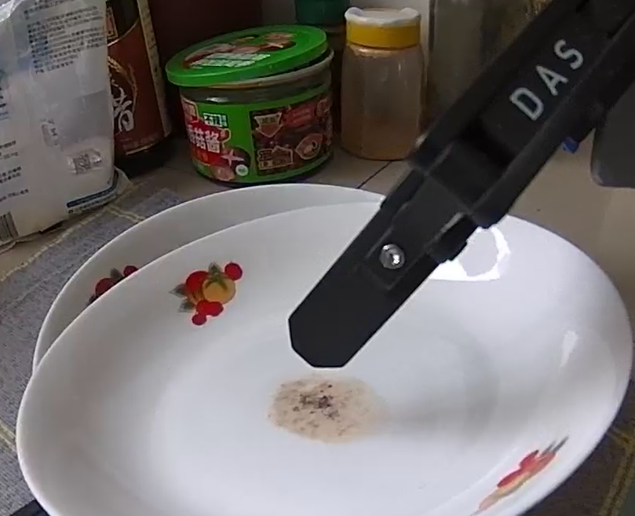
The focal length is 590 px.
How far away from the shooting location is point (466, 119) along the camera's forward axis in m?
0.096

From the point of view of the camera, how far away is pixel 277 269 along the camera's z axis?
233 mm

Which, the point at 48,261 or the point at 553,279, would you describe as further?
the point at 48,261

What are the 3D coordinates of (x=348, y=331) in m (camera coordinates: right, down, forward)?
(0.007, 0.017, 0.137)

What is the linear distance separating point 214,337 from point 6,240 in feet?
0.643

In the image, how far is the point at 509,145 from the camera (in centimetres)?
9.5

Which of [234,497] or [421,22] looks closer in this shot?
[234,497]

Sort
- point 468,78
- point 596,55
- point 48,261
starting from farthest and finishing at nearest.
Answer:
point 468,78 > point 48,261 > point 596,55

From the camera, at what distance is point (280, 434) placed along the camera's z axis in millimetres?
172

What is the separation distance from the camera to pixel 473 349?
0.609 feet

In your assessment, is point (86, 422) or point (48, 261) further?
point (48, 261)

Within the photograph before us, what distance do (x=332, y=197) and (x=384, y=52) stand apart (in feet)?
0.452

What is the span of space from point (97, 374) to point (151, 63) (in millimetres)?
247

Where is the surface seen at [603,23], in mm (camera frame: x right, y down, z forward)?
(56, -48, 99)

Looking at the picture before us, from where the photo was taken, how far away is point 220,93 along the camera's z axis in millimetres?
326

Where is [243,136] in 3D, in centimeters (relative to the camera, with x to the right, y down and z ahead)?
(-4.2, -7.2, 33.9)

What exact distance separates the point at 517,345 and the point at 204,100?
9.21 inches

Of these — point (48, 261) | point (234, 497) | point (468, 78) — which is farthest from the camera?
point (468, 78)

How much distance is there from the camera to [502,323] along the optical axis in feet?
0.609

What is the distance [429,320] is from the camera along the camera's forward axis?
0.200m

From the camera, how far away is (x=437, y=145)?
98 millimetres

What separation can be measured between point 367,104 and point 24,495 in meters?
0.299

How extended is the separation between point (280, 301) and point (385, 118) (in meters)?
0.193
